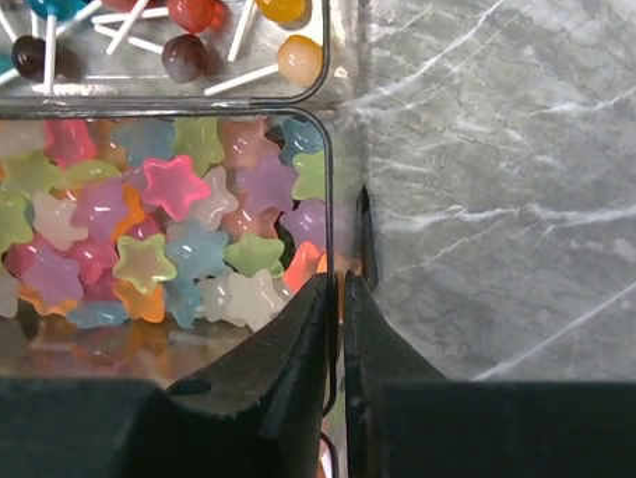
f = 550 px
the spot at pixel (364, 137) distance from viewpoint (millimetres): 179
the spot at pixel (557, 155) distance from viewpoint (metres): 0.167
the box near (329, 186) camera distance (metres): 0.164
